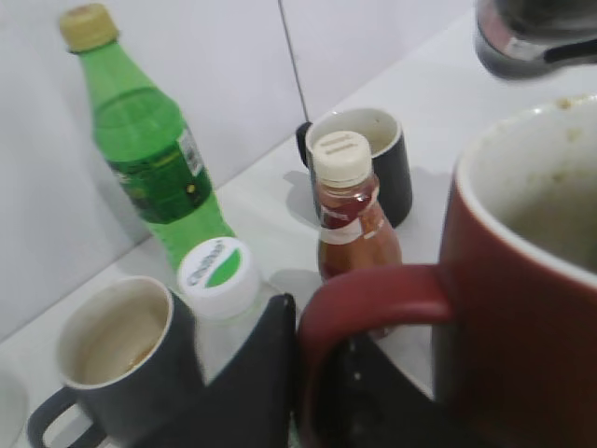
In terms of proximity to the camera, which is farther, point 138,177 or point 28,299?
point 28,299

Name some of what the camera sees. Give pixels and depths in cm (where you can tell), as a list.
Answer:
- water bottle cap (219, 274)
- red cup (522, 309): 6.5 cm

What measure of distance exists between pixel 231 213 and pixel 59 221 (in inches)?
6.12

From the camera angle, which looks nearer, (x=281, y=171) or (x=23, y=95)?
(x=23, y=95)

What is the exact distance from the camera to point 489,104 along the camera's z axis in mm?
514

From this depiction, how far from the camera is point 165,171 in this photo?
0.31 meters

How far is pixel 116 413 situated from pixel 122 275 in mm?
189

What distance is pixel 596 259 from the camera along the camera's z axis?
0.11m

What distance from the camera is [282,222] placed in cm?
44.4

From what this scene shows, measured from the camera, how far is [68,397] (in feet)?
0.92

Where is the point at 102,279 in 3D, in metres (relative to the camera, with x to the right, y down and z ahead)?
(-0.188, 0.068, 0.443)

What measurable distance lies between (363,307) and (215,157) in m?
0.43

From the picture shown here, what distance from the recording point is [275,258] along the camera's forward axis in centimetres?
41.1

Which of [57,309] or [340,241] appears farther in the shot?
[57,309]

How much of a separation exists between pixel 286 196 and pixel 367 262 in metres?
0.20

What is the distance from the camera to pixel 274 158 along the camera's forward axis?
52.4 centimetres

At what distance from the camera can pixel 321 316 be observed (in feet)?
0.28

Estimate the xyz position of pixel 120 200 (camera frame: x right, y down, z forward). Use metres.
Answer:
(-0.168, -0.008, 0.435)
